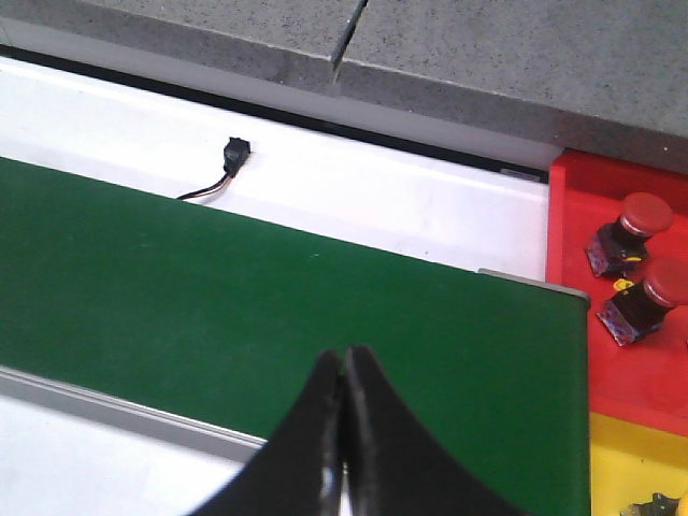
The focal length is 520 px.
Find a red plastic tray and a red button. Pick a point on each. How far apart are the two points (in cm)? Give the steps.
Red plastic tray: at (639, 381), depth ≈ 39.2 cm
Red button: at (646, 212), depth ≈ 39.5 cm
Gap in the image plane ≈ 12.5 cm
Depth gap = 39.5 − 39.2 = 0.3 cm
Total distance = √(gap in the image plane² + depth gap²) = √(12.5² + 0.3²) = 12.5 cm
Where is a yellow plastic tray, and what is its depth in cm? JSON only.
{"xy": [639, 461], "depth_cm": 35.7}
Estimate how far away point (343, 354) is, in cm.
32.5
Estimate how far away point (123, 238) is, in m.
0.36
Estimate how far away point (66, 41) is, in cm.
54.6
